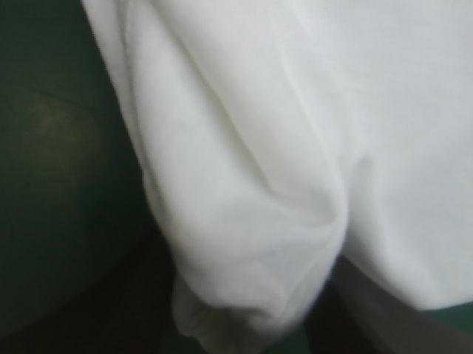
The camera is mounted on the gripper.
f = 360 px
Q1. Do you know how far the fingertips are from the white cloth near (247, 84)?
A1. Approx. 5.7 centimetres

